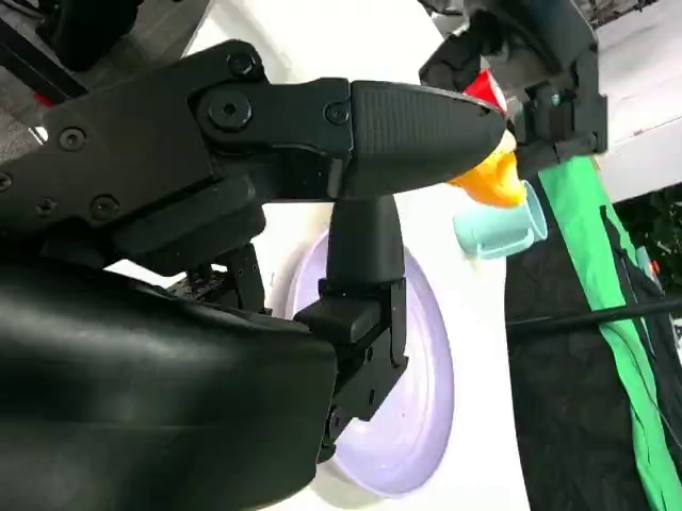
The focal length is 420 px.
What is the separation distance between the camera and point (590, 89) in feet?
0.613

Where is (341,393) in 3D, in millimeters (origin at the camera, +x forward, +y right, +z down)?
(97, 0, 33)

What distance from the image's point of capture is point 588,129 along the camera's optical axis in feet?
0.638

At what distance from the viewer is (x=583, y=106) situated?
7.47 inches

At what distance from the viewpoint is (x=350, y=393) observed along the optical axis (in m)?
0.100

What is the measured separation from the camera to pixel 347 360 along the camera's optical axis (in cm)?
10.3

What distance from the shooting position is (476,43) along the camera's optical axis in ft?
0.661

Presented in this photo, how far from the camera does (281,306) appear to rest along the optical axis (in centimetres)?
26.9

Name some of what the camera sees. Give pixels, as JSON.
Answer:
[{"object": "plate", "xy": [422, 374]}, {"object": "mug", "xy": [501, 229]}]

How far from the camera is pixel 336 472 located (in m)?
0.245
